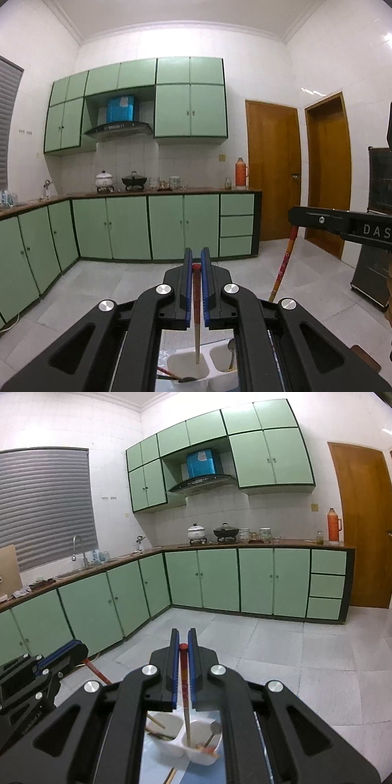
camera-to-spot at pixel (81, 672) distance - 4 feet
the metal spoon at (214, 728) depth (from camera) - 1 foot
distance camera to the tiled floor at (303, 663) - 4 feet
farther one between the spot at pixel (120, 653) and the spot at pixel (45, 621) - the spot at pixel (120, 653)
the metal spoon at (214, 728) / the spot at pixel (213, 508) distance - 8 feet
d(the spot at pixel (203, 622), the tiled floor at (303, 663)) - 4 feet
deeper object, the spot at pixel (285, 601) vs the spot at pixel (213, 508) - the spot at pixel (213, 508)
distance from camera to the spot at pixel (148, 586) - 7 feet
